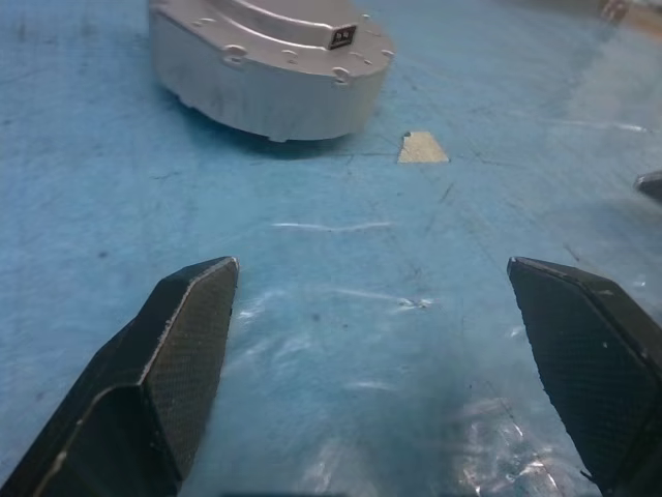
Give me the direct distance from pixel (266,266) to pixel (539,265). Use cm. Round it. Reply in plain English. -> My estimate is 7 centimetres.
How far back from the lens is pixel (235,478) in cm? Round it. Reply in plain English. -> Pixel (235,478) sits about 8 centimetres away.
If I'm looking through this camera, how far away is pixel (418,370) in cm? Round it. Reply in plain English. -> Its depth is about 11 centimetres.
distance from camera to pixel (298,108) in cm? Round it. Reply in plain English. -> 14 centimetres or so.
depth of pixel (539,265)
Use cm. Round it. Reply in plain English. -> I'd estimate 9 centimetres.
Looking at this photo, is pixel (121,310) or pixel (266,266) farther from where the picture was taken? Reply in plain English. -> Pixel (266,266) is more distant.
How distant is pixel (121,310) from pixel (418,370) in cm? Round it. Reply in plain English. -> Around 8 centimetres.
